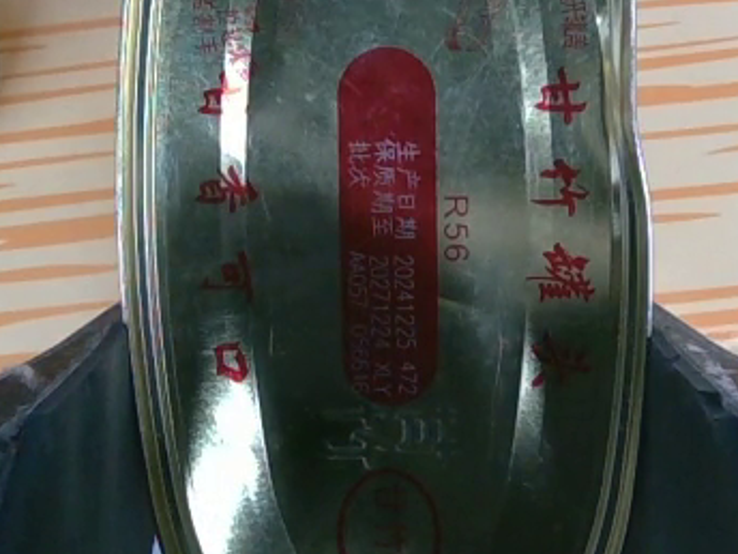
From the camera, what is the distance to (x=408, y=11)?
0.111 metres

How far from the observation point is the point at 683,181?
16.3 cm

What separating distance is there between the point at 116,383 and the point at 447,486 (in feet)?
0.153

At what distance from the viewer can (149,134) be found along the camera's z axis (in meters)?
0.115

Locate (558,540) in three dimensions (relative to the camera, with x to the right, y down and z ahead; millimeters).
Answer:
(25, 35, 115)

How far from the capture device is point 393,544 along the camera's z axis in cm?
11.8

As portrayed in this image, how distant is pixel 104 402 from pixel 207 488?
19mm

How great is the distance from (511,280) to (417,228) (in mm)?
15

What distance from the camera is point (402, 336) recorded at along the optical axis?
0.117 meters

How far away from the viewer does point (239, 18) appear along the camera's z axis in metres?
0.113

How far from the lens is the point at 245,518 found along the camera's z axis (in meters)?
0.118

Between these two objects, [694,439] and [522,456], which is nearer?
[694,439]

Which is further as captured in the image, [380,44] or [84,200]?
[84,200]

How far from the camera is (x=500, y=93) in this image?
0.367 feet

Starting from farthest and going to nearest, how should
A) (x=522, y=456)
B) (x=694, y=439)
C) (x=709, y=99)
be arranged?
(x=709, y=99), (x=522, y=456), (x=694, y=439)

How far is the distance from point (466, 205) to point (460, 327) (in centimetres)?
1.7

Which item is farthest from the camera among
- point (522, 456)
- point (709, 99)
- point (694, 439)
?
point (709, 99)

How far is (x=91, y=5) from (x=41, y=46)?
1.4 cm

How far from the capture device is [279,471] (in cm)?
11.9

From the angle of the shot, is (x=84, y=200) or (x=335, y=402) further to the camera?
(x=84, y=200)

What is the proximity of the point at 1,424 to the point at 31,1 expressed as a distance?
0.120 metres

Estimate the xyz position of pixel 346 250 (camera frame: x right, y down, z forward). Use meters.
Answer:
(-0.003, -0.004, 0.117)

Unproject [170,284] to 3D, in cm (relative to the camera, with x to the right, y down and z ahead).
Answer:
(-2.7, 0.1, 11.7)
